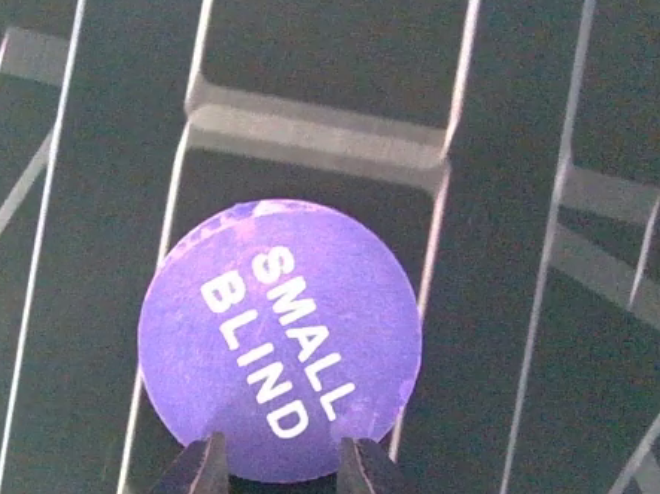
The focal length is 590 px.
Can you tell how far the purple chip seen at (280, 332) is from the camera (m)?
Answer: In this image, the depth of the purple chip seen at (280, 332) is roughly 0.092 metres.
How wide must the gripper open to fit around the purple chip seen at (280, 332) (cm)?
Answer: The purple chip seen at (280, 332) has a width of 4.5 centimetres.
